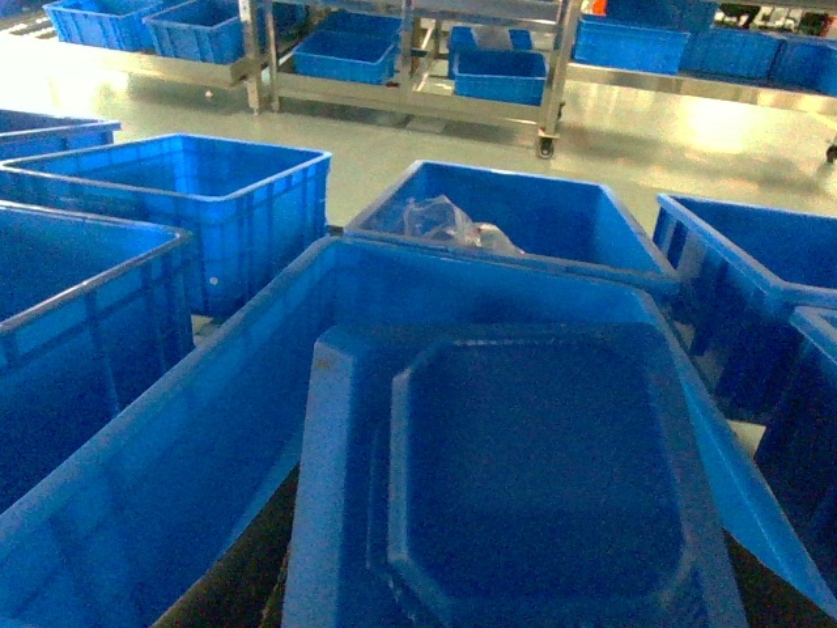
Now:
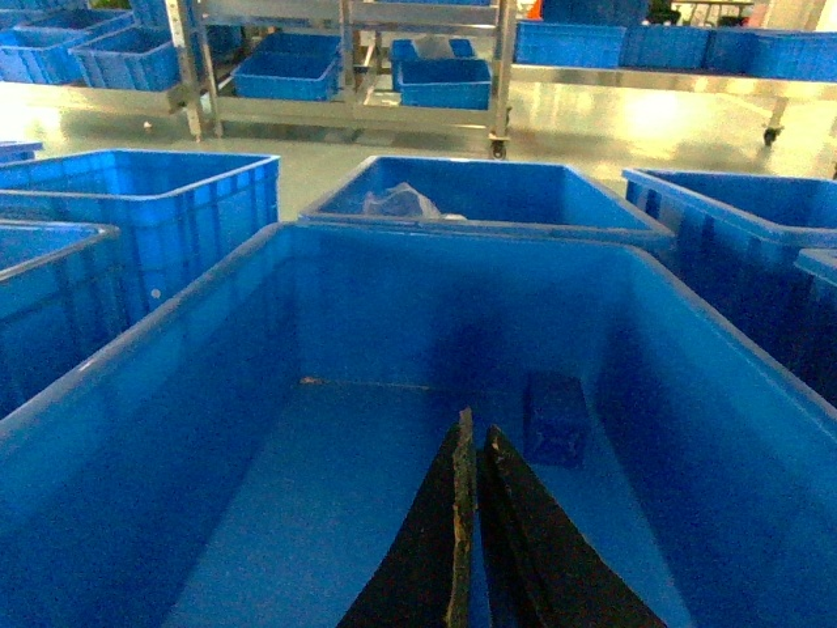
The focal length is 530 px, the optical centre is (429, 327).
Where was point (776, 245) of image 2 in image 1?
[775, 299]
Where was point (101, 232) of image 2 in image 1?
[177, 236]
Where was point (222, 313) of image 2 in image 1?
[275, 323]
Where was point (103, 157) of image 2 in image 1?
[173, 141]
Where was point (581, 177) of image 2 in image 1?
[613, 202]
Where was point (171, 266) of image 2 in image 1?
[229, 258]
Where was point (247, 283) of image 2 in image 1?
[297, 295]
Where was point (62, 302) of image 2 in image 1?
[144, 296]
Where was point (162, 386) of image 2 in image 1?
[226, 386]
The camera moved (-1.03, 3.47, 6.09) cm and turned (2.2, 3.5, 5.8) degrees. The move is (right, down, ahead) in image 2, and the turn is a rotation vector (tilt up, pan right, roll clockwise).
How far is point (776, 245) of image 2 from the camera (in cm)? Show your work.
In image 1: (775, 299)
Lens distortion: small
Corrected for the turn = (775, 299) rotated by (-2.2, -3.5, -5.8) degrees = (726, 288)
Parallax in x = 726 - 776 = -50 px
Pixels from centre = 726 - 429 = 297 px
Depth = (focal length * move right - pixels from centre * move ahead) / parallax = (530 * (-1.03) - 297 * 6.09) / (-50) = (-545.9 - 1808.73) / (-50) = -2354.63 / (-50) = 47.1 cm
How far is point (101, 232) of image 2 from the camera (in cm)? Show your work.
In image 1: (177, 236)
Lens distortion: small
Corrected for the turn = (177, 236) rotated by (-2.2, -3.5, -5.8) degrees = (130, 282)
Parallax in y = 282 - 232 = 50 px
Pixels from centre = 282 - 327 = -45 px
Depth = (focal length * move down - pixels from centre * move ahead) / parallax = (530 * 3.47 - (-45) * 6.09) / 50 = (1839.1 - (-274.05)) / 50 = 2113.15 / 50 = 42.3 cm
